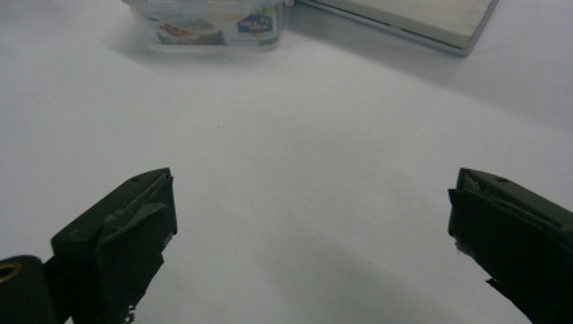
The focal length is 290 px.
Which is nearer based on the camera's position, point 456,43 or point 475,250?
point 475,250

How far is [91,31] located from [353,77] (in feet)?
0.76

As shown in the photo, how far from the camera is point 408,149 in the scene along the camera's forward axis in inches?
6.80

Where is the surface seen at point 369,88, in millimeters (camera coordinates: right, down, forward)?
(58, -51, 205)

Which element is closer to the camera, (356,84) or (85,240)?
(85,240)

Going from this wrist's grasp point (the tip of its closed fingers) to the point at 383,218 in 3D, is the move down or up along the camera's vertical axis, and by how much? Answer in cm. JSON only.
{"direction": "down", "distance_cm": 2.2}

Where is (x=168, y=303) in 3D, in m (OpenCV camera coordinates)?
(-0.051, 0.061, 0.126)

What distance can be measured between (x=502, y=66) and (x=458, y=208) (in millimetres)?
191

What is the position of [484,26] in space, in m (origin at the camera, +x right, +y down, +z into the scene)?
(0.161, -0.110, 0.237)

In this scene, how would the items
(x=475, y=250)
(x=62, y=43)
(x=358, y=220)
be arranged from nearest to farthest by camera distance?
(x=475, y=250) < (x=358, y=220) < (x=62, y=43)

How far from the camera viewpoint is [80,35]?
25.2 centimetres

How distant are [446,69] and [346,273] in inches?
6.77

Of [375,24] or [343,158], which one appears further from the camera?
[375,24]

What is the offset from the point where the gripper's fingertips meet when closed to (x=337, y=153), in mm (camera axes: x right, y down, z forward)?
(21, -12, 60)

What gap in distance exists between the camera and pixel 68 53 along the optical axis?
0.24 meters

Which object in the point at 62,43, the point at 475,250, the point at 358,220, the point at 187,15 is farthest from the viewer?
the point at 62,43

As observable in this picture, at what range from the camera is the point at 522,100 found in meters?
0.20

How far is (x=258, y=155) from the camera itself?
172 millimetres

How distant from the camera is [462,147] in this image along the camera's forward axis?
172mm

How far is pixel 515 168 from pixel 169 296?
19.0 cm

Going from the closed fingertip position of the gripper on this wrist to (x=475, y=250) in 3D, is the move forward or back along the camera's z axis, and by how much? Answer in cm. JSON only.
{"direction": "back", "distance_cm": 3.3}

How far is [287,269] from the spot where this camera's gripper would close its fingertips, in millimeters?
48

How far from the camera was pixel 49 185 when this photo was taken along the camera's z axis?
0.16 meters

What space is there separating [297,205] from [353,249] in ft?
0.11

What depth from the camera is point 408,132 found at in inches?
7.09

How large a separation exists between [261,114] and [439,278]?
0.441 feet

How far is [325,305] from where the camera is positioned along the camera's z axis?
0.12m
